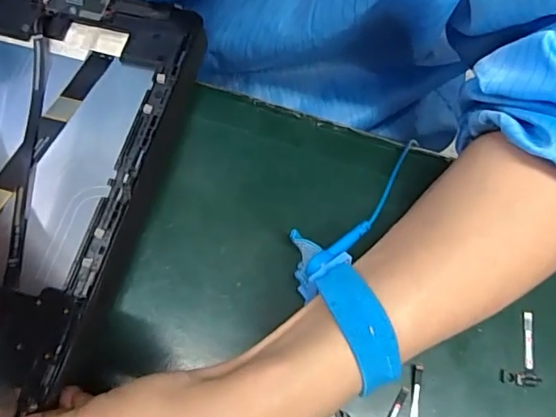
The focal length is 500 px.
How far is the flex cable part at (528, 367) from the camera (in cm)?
25.2
